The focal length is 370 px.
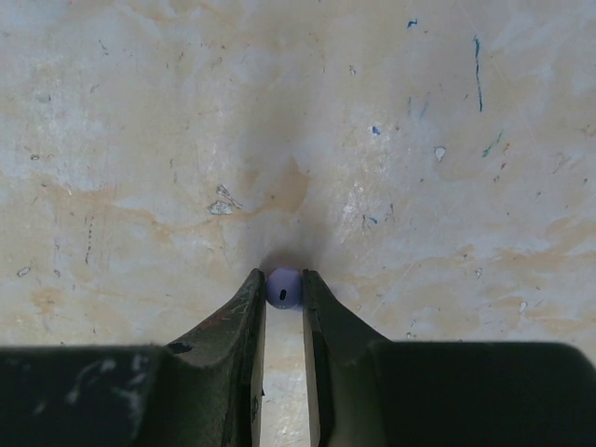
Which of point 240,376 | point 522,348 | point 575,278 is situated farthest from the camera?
point 575,278

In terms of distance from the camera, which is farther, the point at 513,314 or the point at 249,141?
the point at 513,314

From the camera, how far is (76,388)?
0.03 metres

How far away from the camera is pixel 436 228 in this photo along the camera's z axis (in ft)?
0.48

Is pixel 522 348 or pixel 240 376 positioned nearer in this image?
pixel 522 348

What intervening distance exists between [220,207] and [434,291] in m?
0.10

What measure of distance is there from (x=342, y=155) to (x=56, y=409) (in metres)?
0.12

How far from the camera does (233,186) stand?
136 millimetres

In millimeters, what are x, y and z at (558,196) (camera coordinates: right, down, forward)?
(103, -12, 143)

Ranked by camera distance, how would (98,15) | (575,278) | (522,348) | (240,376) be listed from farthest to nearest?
(575,278)
(98,15)
(240,376)
(522,348)

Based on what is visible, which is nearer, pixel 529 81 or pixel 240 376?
pixel 240 376

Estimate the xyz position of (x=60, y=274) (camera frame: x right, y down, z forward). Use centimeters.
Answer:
(-9.6, 1.9, 14.7)

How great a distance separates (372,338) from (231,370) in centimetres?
3.3

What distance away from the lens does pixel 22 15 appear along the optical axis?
0.11 metres

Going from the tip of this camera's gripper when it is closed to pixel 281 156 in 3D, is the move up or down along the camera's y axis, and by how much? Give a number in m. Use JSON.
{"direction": "up", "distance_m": 0.045}

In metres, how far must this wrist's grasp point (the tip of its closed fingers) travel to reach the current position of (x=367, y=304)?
0.04

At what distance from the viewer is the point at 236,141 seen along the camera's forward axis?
0.13 meters

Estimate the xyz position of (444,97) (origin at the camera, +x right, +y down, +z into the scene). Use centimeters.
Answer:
(5.1, -4.5, 12.7)

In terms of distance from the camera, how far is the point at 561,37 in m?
0.12

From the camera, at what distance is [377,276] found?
6.04 inches

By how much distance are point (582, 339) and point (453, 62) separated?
0.476ft

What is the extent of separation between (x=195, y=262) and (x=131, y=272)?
1.04 inches

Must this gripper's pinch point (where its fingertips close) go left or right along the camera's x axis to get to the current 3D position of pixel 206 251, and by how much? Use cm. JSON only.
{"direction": "left", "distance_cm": 3.3}

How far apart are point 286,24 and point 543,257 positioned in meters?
0.14

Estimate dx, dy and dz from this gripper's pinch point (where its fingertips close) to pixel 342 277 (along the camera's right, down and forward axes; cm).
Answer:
(2.2, 0.1, 0.4)

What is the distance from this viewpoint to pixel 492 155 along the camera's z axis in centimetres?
13.5

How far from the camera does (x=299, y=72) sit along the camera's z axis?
4.80 inches
